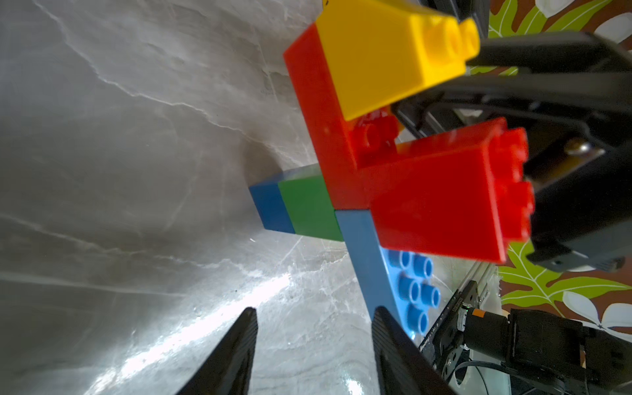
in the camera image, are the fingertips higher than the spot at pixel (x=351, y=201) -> No
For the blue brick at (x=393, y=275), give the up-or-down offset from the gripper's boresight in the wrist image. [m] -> Up 0.016 m
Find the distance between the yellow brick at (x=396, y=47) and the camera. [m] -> Approx. 0.056 m
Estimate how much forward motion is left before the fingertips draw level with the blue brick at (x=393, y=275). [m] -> Approx. 0.009 m
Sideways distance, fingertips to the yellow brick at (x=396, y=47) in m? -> Right 0.021 m
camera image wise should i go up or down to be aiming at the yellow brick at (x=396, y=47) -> Up
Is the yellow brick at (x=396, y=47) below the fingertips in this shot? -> No
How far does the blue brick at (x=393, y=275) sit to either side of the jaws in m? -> Right 0.035 m
